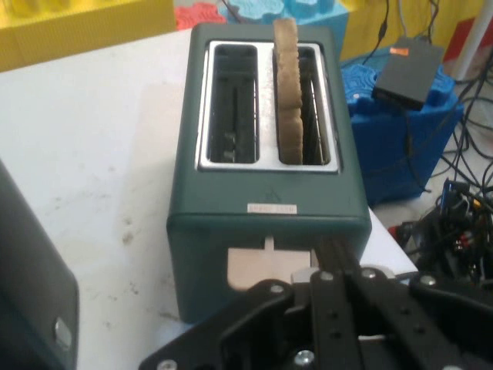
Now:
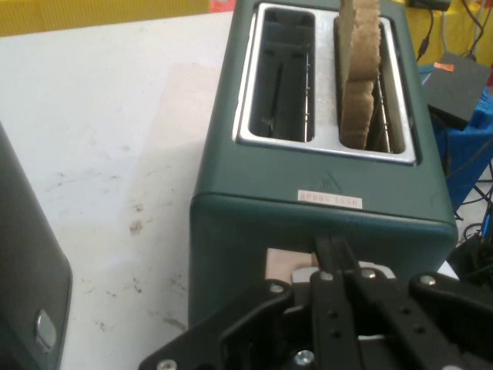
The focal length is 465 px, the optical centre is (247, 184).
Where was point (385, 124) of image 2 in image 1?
[319, 137]
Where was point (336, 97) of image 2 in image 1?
[276, 121]
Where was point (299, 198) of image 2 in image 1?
[248, 210]
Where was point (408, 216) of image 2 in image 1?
[332, 215]
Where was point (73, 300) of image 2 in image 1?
[81, 306]
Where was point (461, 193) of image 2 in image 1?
[429, 166]
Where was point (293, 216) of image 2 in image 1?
[245, 224]
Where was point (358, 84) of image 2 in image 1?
[289, 111]
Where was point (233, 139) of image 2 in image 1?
[195, 167]
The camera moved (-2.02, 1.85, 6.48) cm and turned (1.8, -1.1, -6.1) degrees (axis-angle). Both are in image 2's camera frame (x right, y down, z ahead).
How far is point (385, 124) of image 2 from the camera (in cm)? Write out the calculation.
In image 1: (319, 137)
Lens distortion: small
With the camera's turn undone = (319, 137) rotated by (-1.8, 1.1, 6.1) degrees = (332, 160)
Shift in x = 332 - 385 = -53 px
Pixels from centre = 332 - 247 = 85 px
Depth = (focal length * move right - pixels from centre * move ahead) / shift = (465 * (-2.02) - 85 * 6.48) / (-53) = (-939.3 - 550.8) / (-53) = -1490.1 / (-53) = 28.1 cm
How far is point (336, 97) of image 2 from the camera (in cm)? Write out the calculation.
In image 1: (276, 121)
Lens distortion: small
With the camera's turn undone = (276, 121) rotated by (-1.8, 1.1, 6.1) degrees = (291, 140)
Shift in x = 291 - 336 = -45 px
Pixels from centre = 291 - 247 = 44 px
Depth = (focal length * move right - pixels from centre * move ahead) / shift = (465 * (-2.02) - 44 * 6.48) / (-45) = (-939.3 - 285.12) / (-45) = -1224.42 / (-45) = 27.2 cm
